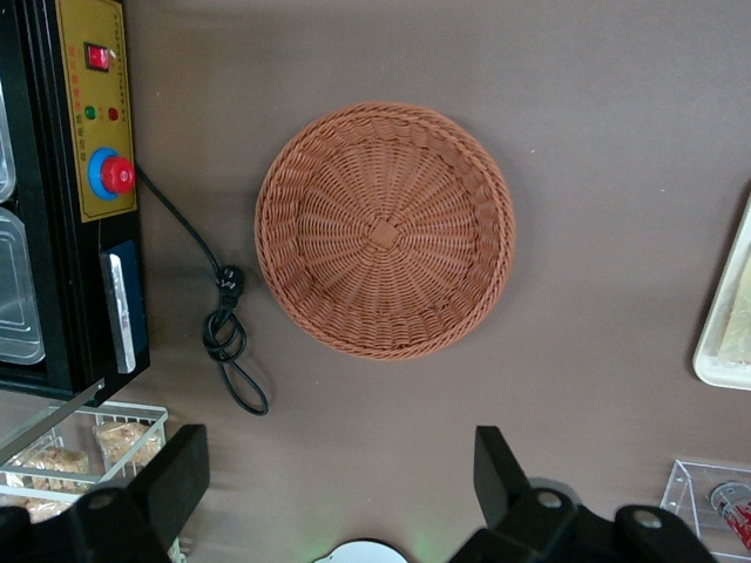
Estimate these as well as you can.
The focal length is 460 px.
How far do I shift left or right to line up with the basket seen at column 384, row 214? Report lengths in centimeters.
2.1 cm right
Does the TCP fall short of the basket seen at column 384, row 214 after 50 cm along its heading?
nope
